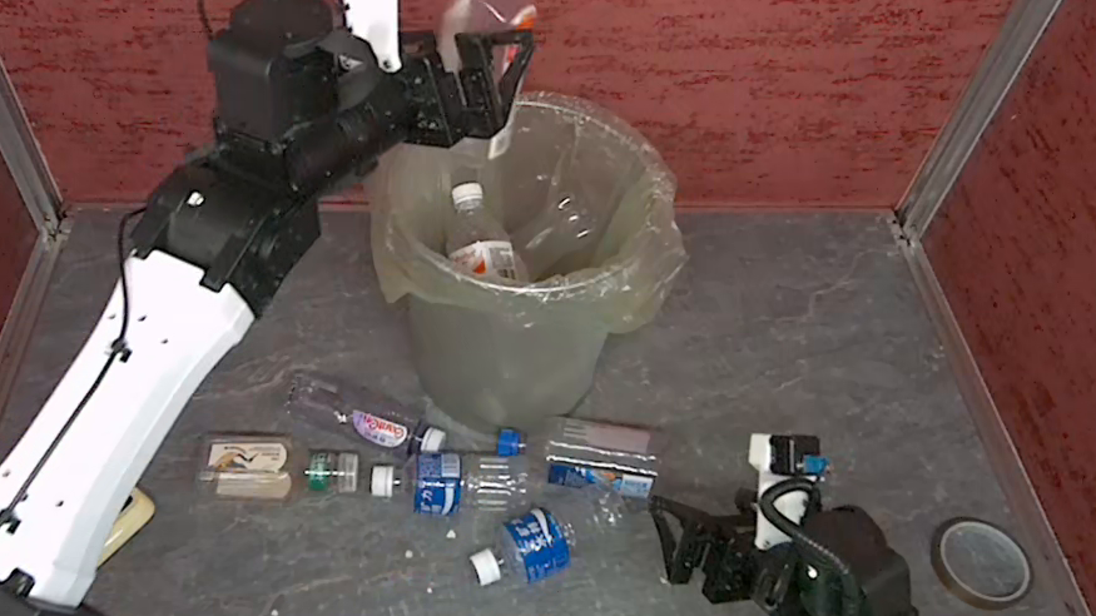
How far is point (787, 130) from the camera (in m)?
1.164
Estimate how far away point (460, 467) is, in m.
0.926
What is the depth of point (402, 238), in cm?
82.7
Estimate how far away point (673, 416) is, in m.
1.041
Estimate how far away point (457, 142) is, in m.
0.600
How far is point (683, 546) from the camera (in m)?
0.735
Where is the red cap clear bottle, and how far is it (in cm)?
(559, 222), 97.2 cm
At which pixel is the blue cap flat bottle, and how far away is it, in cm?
(620, 456), 99.6 cm
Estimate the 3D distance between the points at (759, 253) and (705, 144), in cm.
16.0
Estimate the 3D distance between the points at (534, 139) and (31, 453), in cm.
64.0
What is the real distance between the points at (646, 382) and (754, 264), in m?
0.246
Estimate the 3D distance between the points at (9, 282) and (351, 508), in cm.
59.0
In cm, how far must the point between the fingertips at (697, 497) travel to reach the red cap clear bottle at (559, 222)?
31.9
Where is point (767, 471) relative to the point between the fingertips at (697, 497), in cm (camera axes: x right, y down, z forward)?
2.8, -4.3, -10.0
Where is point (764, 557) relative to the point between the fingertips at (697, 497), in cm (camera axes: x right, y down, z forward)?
2.3, 2.3, -10.9
